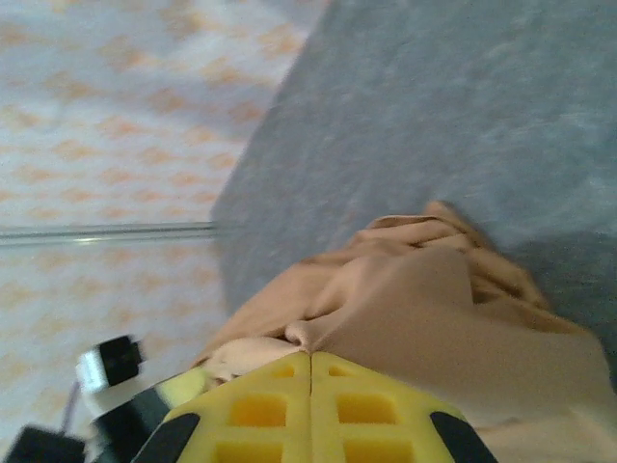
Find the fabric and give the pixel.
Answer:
(424, 309)

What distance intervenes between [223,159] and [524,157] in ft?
1.862

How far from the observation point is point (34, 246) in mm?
783

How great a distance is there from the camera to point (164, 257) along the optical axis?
0.908m

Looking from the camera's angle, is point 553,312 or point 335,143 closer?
point 553,312

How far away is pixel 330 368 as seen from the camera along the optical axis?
0.266 ft

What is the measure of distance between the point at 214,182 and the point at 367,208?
47.4 cm

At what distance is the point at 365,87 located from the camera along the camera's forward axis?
1.329 feet

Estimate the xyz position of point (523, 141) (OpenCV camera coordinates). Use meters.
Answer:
(0.148, -0.061, 0.263)

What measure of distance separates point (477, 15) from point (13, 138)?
24.49 inches

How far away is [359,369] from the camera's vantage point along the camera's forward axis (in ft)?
0.261

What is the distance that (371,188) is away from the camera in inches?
15.90

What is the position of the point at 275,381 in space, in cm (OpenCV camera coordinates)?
(-0.7, 3.0, 7.5)

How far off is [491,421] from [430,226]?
160mm

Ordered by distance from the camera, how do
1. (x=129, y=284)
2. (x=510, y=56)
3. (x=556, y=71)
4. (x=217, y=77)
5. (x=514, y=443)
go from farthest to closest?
1. (x=129, y=284)
2. (x=217, y=77)
3. (x=510, y=56)
4. (x=556, y=71)
5. (x=514, y=443)

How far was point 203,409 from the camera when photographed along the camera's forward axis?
0.065 meters

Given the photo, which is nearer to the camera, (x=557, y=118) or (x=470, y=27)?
(x=557, y=118)

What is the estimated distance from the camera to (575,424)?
206mm
